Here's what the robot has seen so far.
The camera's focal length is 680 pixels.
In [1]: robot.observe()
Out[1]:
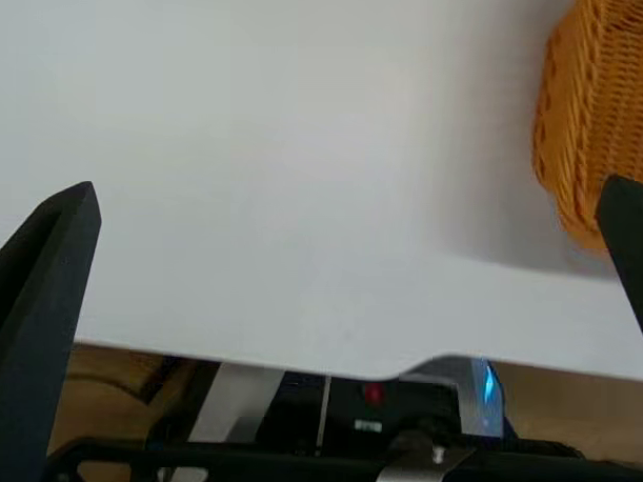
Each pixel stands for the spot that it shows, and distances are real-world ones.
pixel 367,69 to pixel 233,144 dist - 10 cm
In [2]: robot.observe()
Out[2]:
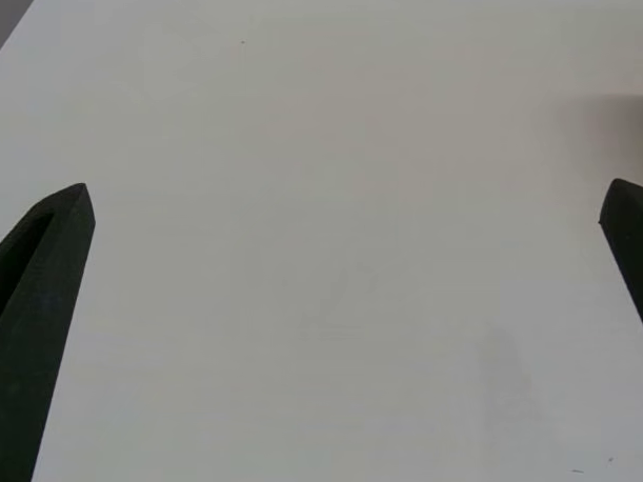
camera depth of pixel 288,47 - 51 cm
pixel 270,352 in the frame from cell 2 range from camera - 32 cm
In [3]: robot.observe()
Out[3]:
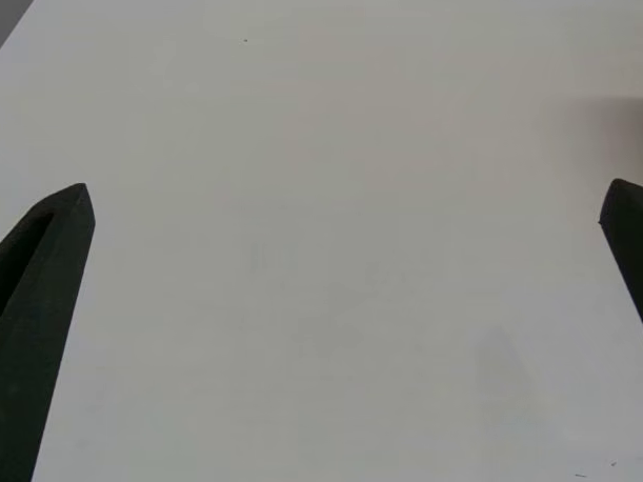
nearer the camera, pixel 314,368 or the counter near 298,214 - pixel 314,368
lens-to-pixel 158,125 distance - 43 cm
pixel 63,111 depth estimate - 44 cm
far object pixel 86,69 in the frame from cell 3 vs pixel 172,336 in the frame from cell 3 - pixel 86,69 in the frame from cell 3
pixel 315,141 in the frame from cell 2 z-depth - 43 cm
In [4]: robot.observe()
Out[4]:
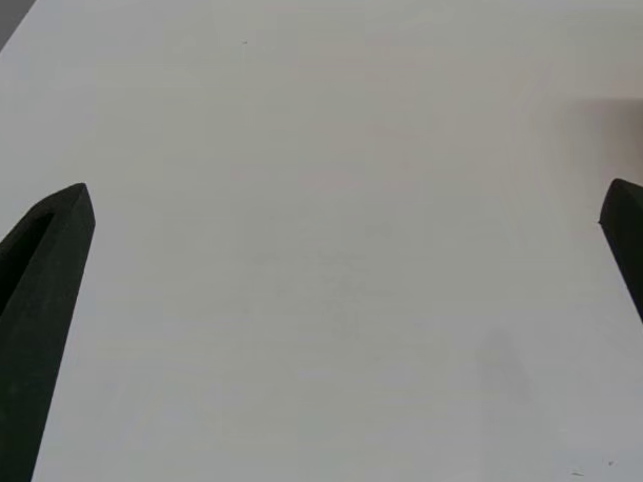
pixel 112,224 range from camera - 37 cm
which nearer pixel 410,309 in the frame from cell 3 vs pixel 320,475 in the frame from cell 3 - pixel 320,475 in the frame from cell 3
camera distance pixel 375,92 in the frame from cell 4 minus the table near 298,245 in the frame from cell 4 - 11 cm
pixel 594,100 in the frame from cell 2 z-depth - 48 cm
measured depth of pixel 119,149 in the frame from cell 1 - 41 cm
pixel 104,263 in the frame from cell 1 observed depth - 41 cm
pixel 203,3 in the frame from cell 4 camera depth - 55 cm
